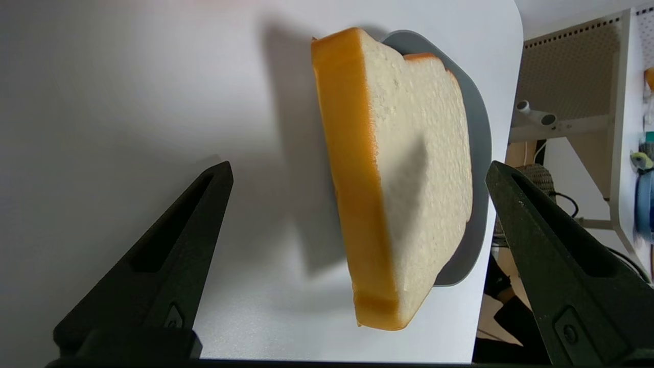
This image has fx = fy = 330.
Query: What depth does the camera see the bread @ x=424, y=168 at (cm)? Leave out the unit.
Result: 14.6
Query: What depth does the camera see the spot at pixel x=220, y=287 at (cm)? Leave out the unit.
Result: 13.2
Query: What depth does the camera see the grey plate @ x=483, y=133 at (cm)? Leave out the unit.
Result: 24.1
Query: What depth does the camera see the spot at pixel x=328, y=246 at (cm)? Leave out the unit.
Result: 17.0
